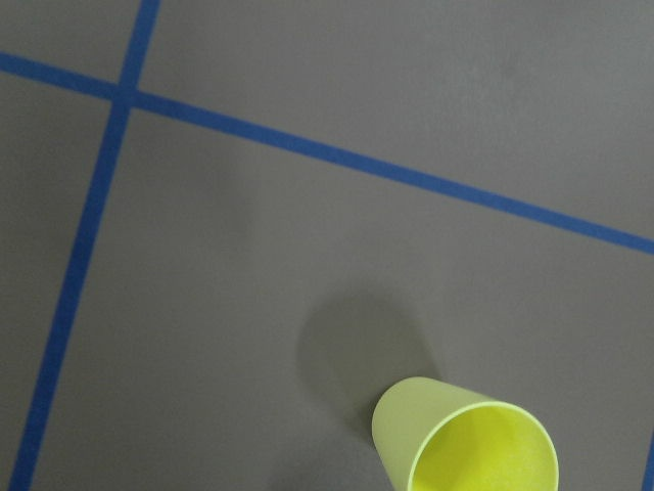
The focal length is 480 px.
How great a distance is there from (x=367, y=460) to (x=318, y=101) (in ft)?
0.673

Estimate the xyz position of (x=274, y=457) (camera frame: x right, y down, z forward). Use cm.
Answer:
(-2.9, 11.5, 26.1)

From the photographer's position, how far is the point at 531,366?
29.4 cm

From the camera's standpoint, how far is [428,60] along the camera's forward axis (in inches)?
10.76

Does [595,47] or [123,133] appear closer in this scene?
[123,133]

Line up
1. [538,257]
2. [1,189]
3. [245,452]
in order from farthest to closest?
[538,257] → [245,452] → [1,189]

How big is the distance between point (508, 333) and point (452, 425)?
0.064 meters

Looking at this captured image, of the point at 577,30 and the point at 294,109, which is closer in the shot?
the point at 294,109

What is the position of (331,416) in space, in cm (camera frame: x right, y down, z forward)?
(0.2, 9.4, 26.5)

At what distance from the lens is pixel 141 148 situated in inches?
9.54

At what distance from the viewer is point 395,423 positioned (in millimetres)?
238

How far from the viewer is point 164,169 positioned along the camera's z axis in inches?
9.59

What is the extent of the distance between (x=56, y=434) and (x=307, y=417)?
127 millimetres

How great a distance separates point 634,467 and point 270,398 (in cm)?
25.1

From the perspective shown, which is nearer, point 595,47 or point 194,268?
point 194,268

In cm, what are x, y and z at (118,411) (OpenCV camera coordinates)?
(-10.6, 8.3, 24.0)

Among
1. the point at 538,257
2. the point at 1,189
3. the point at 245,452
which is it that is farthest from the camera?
the point at 538,257

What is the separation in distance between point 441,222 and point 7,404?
0.246 m

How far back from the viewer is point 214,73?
0.247 metres

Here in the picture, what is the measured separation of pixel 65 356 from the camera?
23.6 centimetres

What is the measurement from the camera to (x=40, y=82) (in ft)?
0.760

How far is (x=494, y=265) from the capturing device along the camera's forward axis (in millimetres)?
284

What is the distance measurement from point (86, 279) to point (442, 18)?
0.242 m
